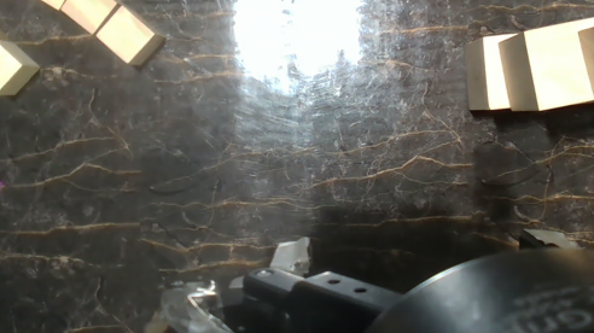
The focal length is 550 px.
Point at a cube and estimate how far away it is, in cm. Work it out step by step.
Pixel: (543, 63)
Edge pixels: (551, 26), (566, 105)
Size in the image = √((566 - 551)² + (105 - 26)²) = 80 px
Actual size ≈ 4.8 cm
Distance from the camera = focal length × actual size / size in the image = 550 × 4.8 / 80 = 33.0 cm
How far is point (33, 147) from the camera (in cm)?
42.6
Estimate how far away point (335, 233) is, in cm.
42.6
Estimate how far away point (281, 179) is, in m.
0.425
